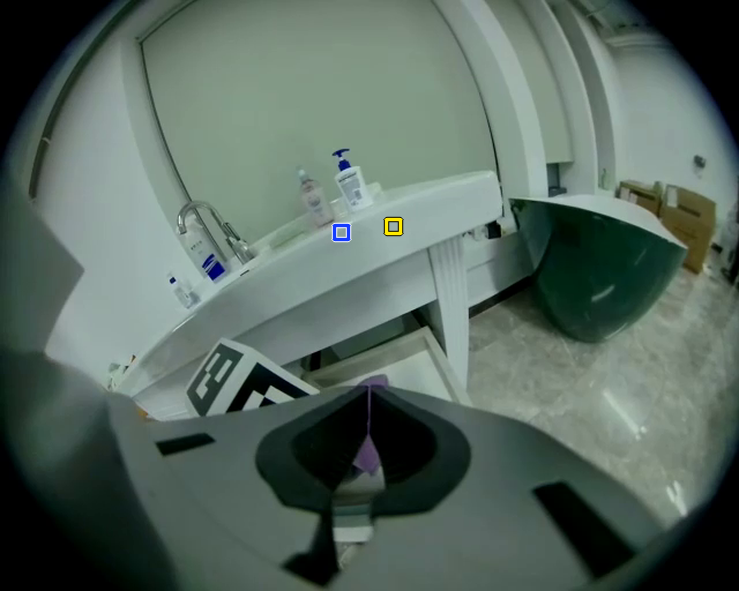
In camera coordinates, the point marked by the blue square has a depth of 13.2 cm.
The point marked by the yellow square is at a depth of 13.7 cm.
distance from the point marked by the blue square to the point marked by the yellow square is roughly 4.3 cm
